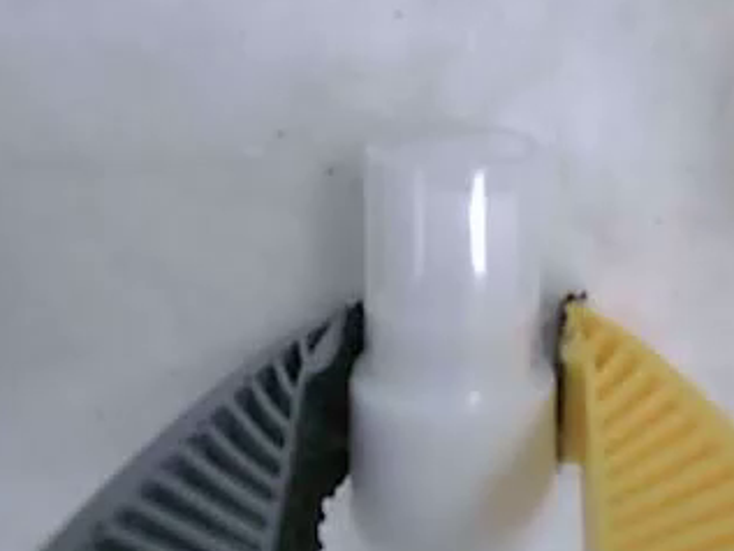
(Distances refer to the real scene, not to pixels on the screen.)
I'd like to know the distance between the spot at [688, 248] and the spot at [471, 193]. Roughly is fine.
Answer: Approx. 4 centimetres
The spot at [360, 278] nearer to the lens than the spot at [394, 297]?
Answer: No
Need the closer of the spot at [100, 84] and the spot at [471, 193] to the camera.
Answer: The spot at [471, 193]
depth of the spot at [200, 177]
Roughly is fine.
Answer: Approx. 14 centimetres
